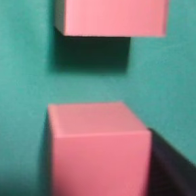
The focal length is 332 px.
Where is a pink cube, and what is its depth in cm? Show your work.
Pixel: (96, 161)
Edge pixels: (50, 165), (150, 162)
Apparent size = sqrt((150 - 50)^2 + (165 - 162)^2) = 100 px
True size: about 3.1 cm
Depth = focal length * true size / apparent size = 332 * 3.1 / 100 = 10.3 cm
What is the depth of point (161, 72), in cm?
13.0
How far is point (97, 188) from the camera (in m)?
0.104
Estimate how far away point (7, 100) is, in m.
0.125
